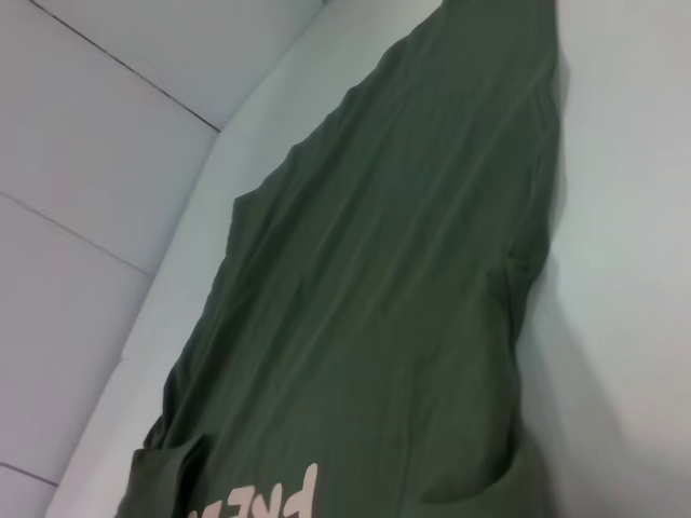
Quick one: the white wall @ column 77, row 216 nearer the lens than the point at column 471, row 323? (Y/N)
N.
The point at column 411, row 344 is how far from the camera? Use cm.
38 cm.
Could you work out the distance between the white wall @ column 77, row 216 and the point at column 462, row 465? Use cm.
104 cm.
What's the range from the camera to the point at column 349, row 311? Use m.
0.47 m.
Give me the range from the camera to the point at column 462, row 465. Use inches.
11 in.
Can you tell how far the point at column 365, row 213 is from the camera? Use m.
0.54 m.
